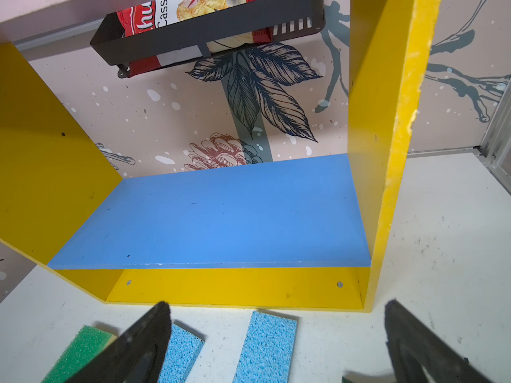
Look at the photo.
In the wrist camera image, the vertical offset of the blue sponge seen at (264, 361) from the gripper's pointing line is 0.257m down.
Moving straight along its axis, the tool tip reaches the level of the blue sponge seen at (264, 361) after 0.109m.
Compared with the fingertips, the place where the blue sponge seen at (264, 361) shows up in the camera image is lower.
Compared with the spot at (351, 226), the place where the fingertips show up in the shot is lower.
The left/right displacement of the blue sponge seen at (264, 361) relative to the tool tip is 0.016m left.
